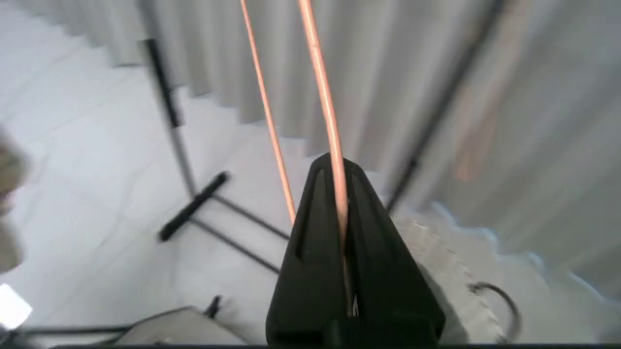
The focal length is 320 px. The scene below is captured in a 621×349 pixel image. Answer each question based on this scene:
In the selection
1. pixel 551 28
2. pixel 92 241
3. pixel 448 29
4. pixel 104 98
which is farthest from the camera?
pixel 104 98

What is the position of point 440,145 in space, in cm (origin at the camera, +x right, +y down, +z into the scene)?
(51.0, -11.1, 121.9)

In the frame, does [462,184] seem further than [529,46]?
Yes

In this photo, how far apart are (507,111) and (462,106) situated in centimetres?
14.0

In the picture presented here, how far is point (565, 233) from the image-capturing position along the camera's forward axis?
119.7 centimetres

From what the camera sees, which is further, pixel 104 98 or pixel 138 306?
pixel 104 98

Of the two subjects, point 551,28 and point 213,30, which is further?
point 213,30

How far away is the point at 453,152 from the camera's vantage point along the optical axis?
1.17m

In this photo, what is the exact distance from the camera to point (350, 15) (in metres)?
1.11

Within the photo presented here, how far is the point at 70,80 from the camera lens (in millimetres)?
1773

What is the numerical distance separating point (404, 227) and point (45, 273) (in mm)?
1248

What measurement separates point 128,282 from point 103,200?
41.0 centimetres

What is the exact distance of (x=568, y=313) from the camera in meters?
1.24

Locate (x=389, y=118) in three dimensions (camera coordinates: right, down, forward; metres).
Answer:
(0.335, -0.232, 1.306)

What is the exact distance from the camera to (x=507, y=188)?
3.931 ft

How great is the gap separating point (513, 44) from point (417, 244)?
645mm

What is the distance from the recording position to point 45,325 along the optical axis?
99.8 centimetres

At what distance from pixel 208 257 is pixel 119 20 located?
4.647 ft

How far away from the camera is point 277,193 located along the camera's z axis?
1.45 m

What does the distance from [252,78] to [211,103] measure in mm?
411

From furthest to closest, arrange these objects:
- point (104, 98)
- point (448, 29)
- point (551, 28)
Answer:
point (104, 98) → point (448, 29) → point (551, 28)

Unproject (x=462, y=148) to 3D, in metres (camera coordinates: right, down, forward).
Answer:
(0.563, -0.094, 1.149)

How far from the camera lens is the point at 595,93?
2.835 feet
